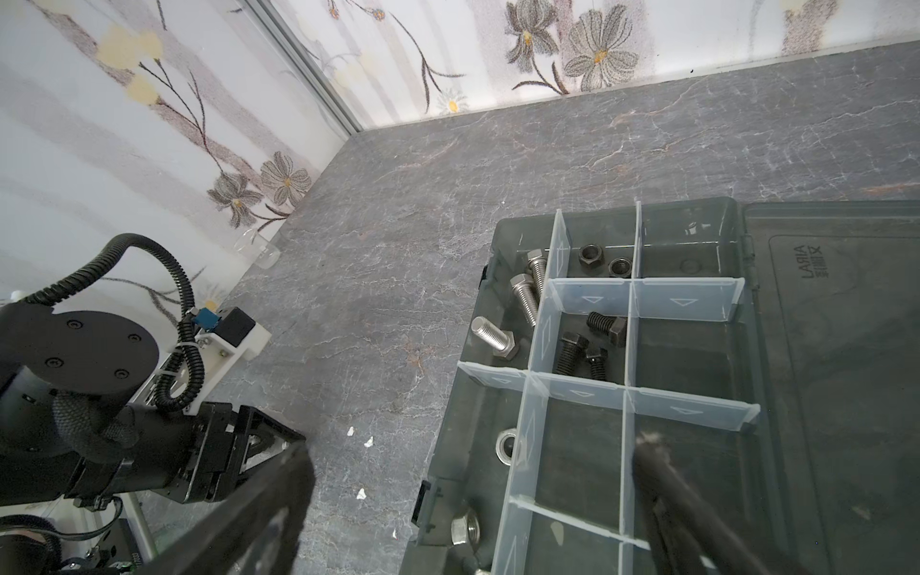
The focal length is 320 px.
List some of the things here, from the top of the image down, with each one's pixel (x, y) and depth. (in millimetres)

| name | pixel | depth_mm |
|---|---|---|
| black metal nut | [591, 256] | 316 |
| silver metal bolt | [537, 261] | 319 |
| black metal nut | [620, 267] | 292 |
| silver metal bolt | [522, 285] | 313 |
| clear plastic organizer box | [638, 298] | 245 |
| black metal bolt | [615, 327] | 251 |
| silver metal bolt | [503, 344] | 289 |
| black metal bolt | [574, 344] | 263 |
| black metal bolt | [596, 357] | 252 |
| silver metal nut | [465, 527] | 225 |

